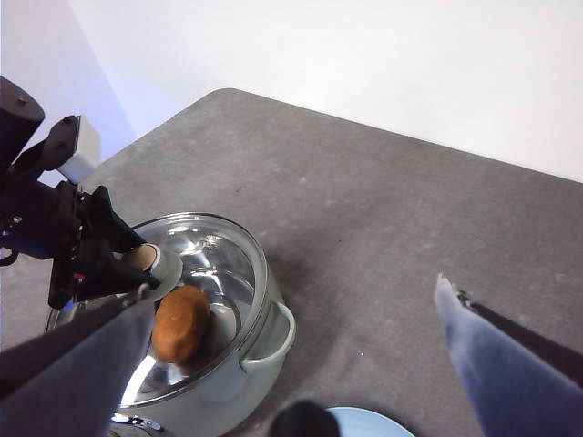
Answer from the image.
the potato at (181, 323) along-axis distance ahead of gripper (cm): 26.3
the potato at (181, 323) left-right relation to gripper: left
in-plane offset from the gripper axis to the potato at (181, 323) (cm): 12.7 to the left, then 19.9 down
